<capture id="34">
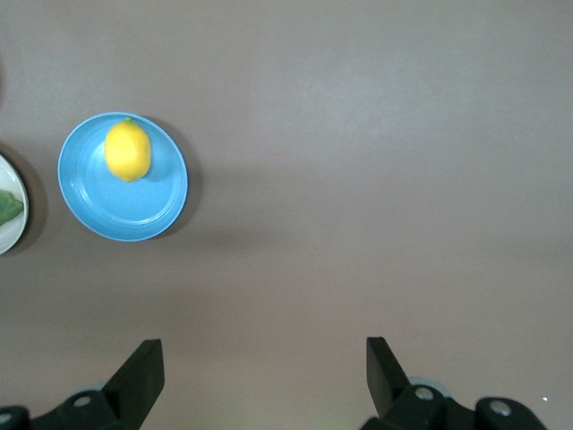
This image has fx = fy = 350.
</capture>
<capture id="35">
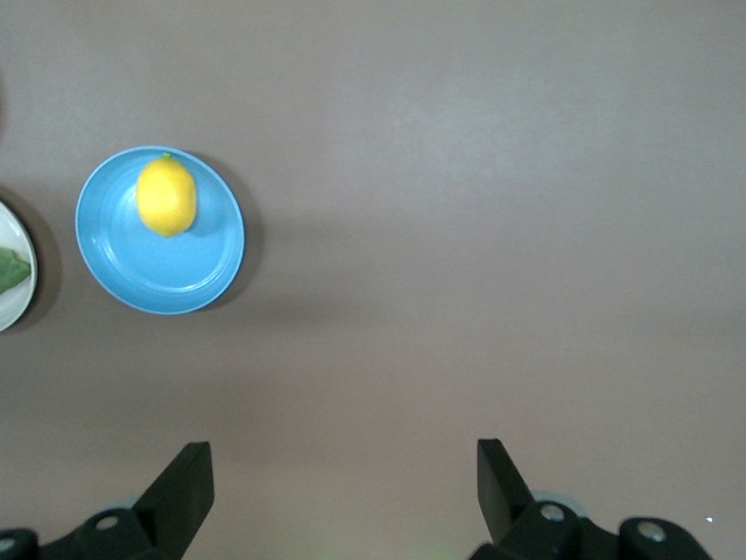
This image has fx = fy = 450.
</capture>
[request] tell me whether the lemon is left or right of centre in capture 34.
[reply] left
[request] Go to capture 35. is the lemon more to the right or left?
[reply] left
